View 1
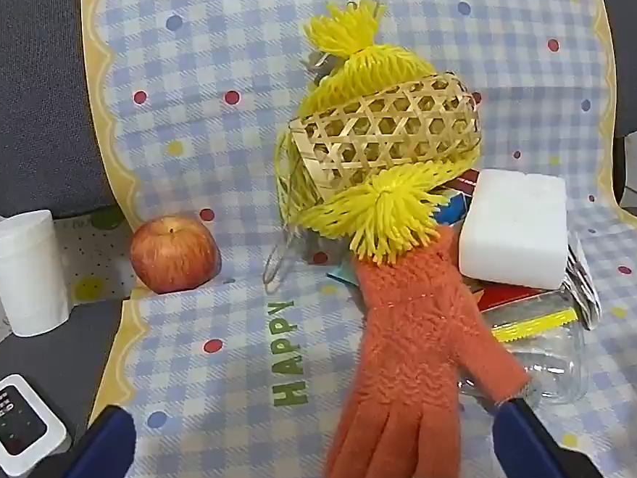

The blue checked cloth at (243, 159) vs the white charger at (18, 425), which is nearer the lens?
the white charger
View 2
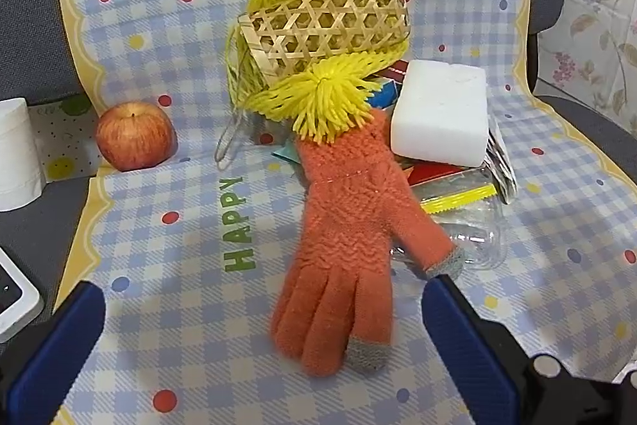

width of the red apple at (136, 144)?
about 8.1 cm
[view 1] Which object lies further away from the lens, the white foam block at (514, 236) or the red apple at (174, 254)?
the red apple
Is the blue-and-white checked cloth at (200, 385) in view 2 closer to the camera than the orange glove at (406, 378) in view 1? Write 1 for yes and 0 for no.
1
